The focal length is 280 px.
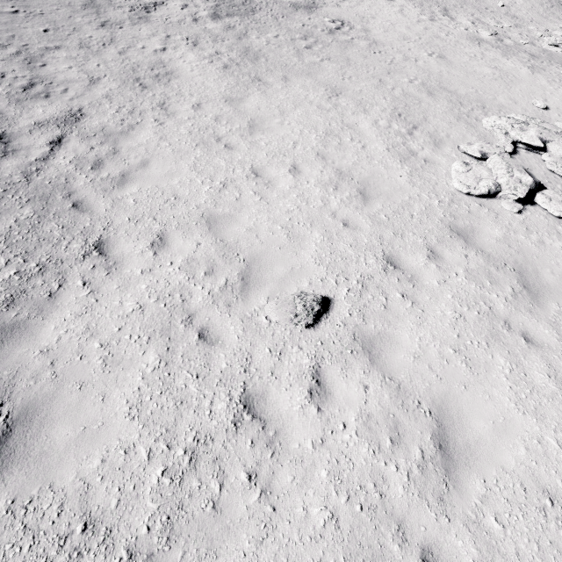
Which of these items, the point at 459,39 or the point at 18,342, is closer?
the point at 18,342

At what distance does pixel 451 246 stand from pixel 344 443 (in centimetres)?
513

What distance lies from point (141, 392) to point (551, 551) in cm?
577

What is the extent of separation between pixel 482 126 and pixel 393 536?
12642 mm

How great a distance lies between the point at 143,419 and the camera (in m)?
3.88

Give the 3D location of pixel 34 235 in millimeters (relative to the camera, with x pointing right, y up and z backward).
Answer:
(-4677, 859, -5336)

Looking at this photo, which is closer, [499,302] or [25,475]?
[25,475]

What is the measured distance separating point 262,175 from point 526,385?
23.3 feet

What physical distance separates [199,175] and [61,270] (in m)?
3.79

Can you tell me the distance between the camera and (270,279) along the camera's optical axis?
220 inches

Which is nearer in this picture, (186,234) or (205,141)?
(186,234)

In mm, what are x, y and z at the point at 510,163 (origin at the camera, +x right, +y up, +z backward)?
(6486, 3311, -7938)

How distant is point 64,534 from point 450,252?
26.1ft

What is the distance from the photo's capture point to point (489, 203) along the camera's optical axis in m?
7.64

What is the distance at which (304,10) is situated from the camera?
16.7 m

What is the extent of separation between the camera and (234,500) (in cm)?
352

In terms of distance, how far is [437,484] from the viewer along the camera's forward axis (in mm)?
3881

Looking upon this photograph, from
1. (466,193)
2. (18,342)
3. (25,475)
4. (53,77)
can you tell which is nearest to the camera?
(25,475)

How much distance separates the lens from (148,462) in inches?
142

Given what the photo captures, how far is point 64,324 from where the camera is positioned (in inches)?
177

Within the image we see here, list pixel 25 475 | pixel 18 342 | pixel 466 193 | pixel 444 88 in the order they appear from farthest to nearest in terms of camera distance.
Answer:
pixel 444 88 → pixel 466 193 → pixel 18 342 → pixel 25 475

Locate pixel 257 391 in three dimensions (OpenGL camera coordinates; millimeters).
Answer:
(-360, -1704, -4344)

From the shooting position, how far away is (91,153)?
7.02 metres
